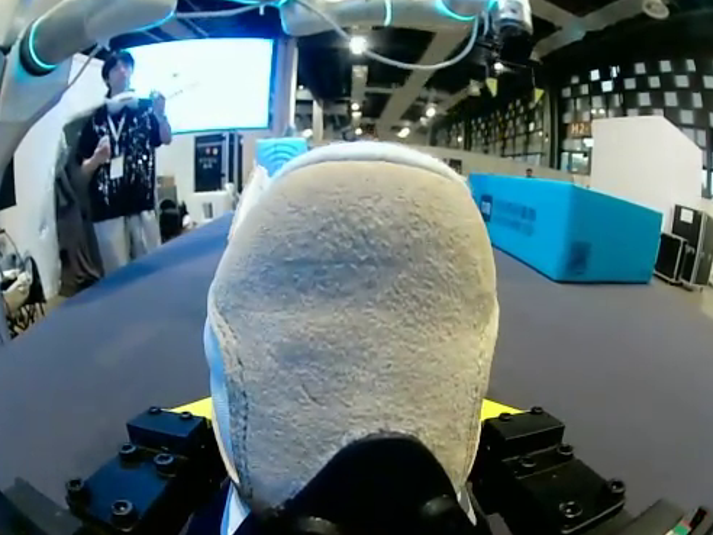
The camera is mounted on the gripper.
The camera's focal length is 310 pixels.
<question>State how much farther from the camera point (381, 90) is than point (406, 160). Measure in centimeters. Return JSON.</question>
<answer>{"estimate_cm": 559.0}</answer>
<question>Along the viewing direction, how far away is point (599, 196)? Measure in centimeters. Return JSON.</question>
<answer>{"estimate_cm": 33.1}</answer>
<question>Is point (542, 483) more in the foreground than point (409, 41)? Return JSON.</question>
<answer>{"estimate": true}</answer>
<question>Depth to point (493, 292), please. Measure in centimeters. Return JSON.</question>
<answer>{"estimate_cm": 6.7}</answer>
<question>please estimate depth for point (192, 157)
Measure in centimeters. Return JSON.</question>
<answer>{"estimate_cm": 414.4}</answer>
